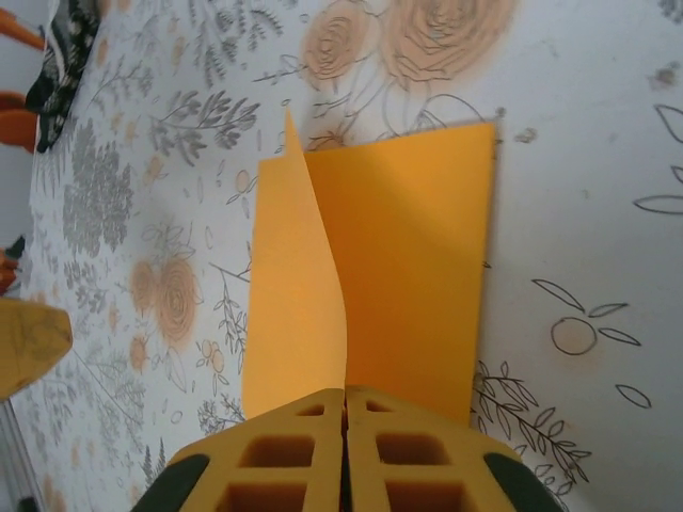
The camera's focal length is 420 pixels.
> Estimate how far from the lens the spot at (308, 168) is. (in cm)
14.1 cm
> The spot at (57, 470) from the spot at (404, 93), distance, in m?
0.410 m
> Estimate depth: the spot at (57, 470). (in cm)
34.7 cm
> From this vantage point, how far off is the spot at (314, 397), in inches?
3.3 in
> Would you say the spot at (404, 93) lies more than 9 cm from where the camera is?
Yes
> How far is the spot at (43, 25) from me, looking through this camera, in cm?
47.7 cm
